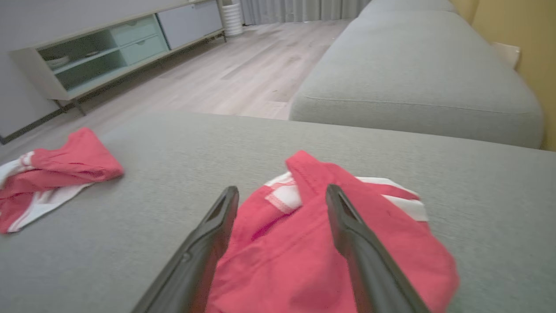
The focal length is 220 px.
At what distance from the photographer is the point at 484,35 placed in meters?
0.921

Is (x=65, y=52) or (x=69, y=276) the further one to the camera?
(x=65, y=52)

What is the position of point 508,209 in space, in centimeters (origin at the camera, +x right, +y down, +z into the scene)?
(23.0, 5.2, 20.1)

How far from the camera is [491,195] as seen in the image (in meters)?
0.217

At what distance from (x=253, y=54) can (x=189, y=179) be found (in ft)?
7.632

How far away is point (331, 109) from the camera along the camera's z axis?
0.550 metres

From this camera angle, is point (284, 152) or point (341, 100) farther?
point (341, 100)

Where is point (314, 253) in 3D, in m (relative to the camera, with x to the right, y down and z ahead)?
(0.022, 0.059, 0.129)

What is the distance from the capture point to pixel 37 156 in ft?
1.046

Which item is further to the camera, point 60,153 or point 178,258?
point 60,153

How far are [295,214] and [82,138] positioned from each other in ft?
1.392

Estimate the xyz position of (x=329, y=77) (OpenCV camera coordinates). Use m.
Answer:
(0.139, -0.212, 0.602)

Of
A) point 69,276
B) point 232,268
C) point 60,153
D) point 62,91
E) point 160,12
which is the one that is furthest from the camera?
point 160,12

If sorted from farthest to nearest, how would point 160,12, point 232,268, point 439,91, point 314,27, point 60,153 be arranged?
point 314,27
point 160,12
point 439,91
point 60,153
point 232,268

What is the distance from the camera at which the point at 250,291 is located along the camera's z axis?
12.8 centimetres

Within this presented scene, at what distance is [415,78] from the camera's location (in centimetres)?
52.1

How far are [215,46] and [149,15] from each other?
37.09 inches

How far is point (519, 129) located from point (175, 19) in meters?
2.695

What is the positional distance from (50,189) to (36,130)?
196.8 cm

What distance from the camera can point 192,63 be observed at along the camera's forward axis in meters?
2.392

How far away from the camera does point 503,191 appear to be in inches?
8.67

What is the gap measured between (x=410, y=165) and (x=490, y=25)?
1.074 metres

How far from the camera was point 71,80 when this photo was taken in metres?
1.700
